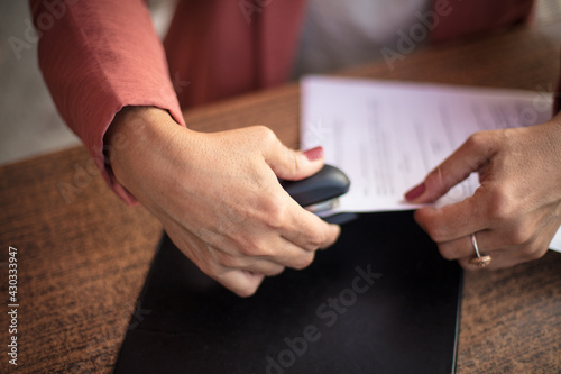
In the real world, how wide is the black stapler, in cm? Number only.
3.4
